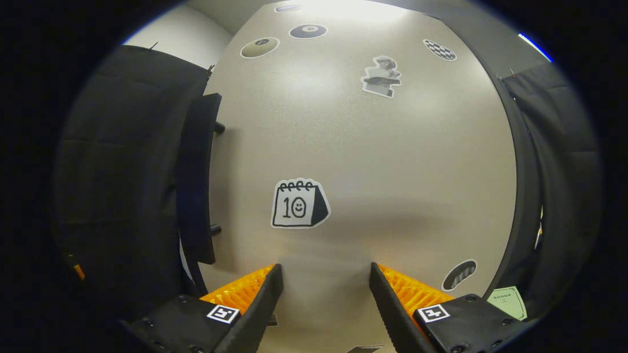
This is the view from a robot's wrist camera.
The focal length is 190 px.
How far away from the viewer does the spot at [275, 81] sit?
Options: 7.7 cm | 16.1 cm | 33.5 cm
16.1 cm
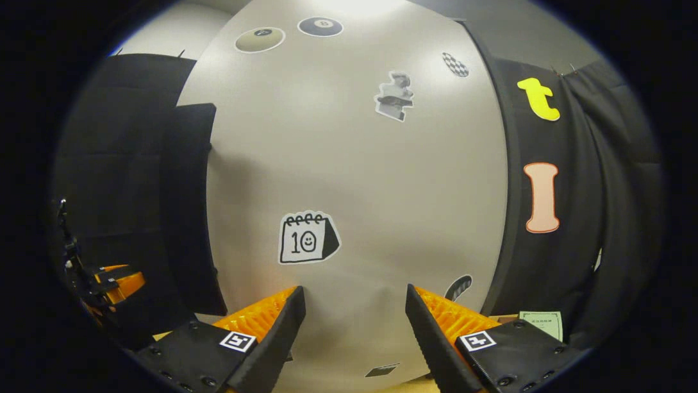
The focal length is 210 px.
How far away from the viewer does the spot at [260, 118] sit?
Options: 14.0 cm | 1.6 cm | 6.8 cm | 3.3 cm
14.0 cm
